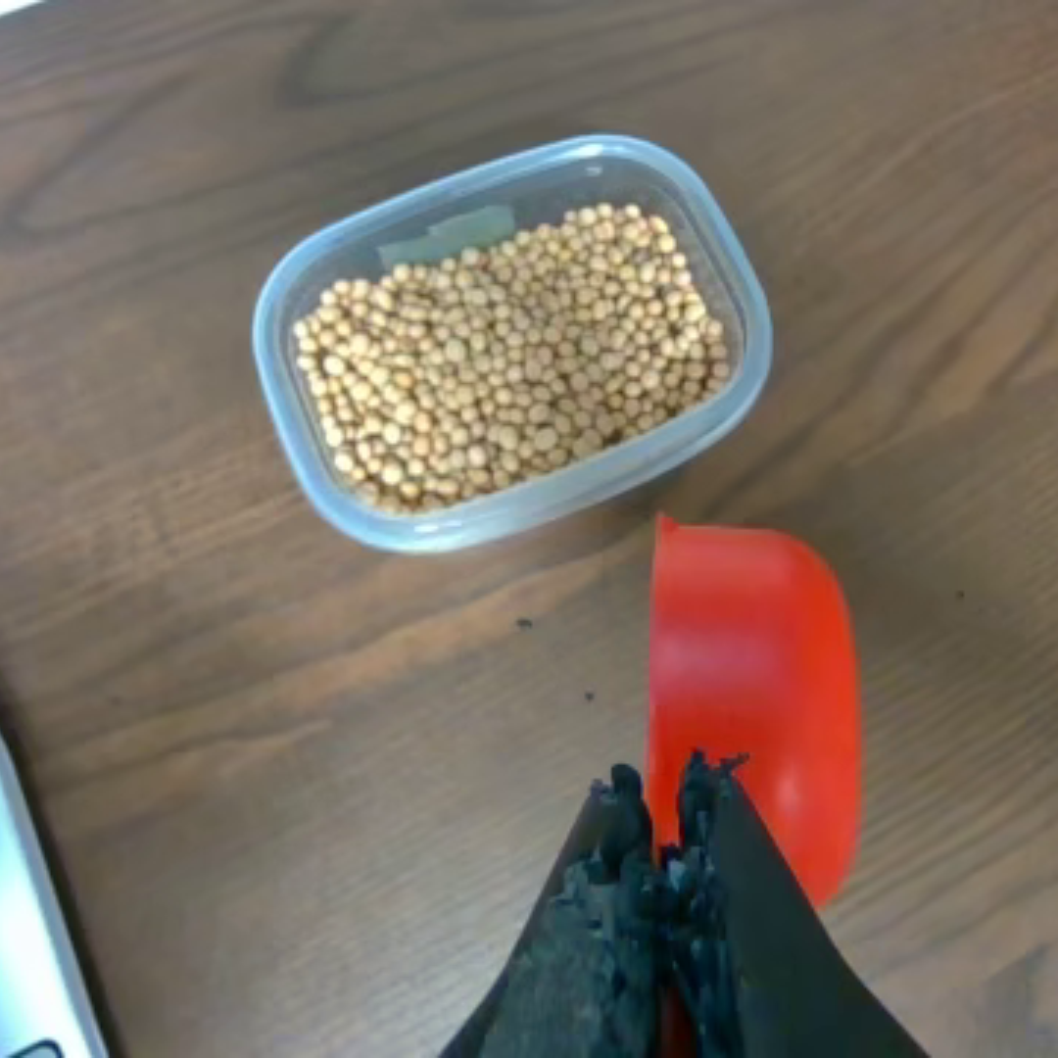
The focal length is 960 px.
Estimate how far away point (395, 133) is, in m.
0.41
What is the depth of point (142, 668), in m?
0.34
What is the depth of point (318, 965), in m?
0.32
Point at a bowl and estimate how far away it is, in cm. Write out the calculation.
Position in the image: (515, 192)
Opposite edges: (277, 434), (743, 254)
Span in pixels = √((743 - 277)² + (434 - 254)²) = 500 px
Actual span ≈ 15.9 cm
Depth = focal length · actual span / span in pixels = 960 · 15.9 / 500 = 30.5 cm
